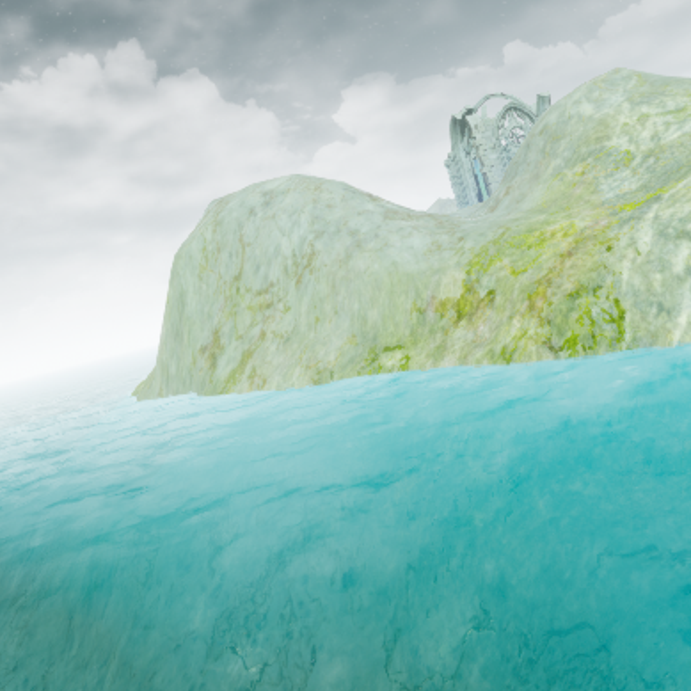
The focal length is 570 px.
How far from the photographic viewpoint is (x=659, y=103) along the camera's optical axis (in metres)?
17.0

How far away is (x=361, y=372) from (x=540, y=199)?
7.99 m

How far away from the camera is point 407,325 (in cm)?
1669

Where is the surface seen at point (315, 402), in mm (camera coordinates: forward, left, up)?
(16657, 931, -1544)

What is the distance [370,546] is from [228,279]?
1379cm

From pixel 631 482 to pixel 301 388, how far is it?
9.53 metres

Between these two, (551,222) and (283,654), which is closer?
(283,654)

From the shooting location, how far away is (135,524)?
16567 millimetres

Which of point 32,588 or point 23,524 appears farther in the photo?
point 23,524

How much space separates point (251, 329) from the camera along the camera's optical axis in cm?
2112

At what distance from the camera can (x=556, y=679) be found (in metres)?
9.00

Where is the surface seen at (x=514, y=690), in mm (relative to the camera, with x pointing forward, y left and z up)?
(9465, -2444, -5028)

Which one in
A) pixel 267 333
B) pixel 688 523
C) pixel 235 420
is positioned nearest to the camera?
pixel 688 523

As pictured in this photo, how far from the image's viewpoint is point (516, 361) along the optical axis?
1288 centimetres

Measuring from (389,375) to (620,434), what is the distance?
625 cm

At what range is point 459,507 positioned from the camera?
11.8 m

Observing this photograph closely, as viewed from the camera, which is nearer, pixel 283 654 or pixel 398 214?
pixel 283 654

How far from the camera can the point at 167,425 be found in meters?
23.8

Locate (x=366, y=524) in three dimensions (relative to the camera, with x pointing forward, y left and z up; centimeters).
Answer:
(1285, -39, -374)

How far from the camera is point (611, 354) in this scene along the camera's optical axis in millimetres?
11776

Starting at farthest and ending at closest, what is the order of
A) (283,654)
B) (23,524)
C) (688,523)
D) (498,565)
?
(23,524) → (283,654) → (498,565) → (688,523)

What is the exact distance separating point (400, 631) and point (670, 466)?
551cm

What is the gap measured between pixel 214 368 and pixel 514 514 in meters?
13.5
